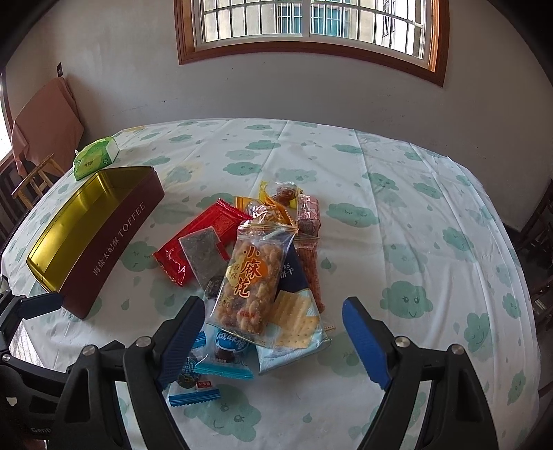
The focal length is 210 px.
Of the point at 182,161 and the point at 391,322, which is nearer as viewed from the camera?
the point at 391,322

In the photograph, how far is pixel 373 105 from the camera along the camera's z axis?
0.875 m

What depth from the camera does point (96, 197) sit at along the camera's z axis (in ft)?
1.010

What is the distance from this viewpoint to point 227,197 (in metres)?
0.293

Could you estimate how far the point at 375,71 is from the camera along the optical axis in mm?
736

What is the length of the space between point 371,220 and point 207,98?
1.294 m

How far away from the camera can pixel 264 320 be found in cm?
14.5

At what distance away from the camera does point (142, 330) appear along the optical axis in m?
0.168

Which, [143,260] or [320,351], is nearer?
[320,351]

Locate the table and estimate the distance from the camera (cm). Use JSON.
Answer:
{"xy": [397, 208], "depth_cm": 27.7}

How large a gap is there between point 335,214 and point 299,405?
0.729 ft

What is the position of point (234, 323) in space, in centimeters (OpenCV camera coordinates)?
(-2.7, 6.2, 14.5)

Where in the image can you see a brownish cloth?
(45,117)

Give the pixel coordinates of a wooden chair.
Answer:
(35, 179)

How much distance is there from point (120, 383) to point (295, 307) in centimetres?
18.5

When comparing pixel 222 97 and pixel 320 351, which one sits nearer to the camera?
pixel 320 351

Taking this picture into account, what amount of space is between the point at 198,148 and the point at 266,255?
14.10 inches

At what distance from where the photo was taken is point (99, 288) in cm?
19.1

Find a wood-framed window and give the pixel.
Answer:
(311, 21)

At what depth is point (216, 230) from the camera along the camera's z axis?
22.9 centimetres

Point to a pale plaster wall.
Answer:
(138, 69)

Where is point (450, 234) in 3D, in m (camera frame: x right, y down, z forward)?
(0.274, -0.008, 0.241)
